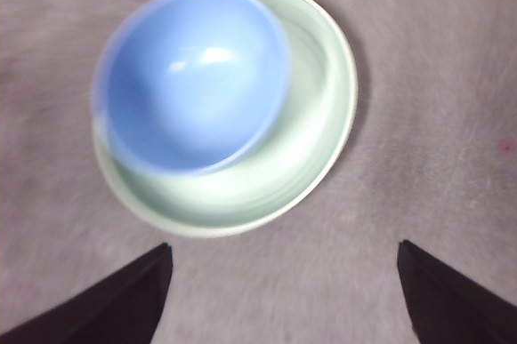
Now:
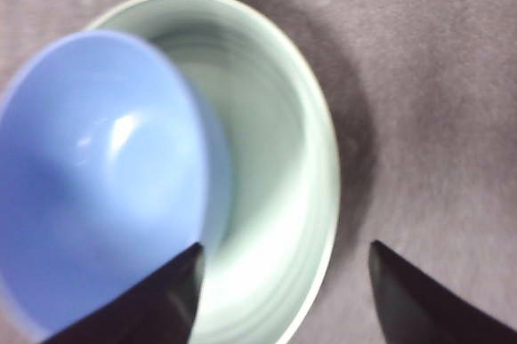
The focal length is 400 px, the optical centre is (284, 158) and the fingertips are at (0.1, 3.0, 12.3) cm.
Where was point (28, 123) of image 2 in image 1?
[150, 37]
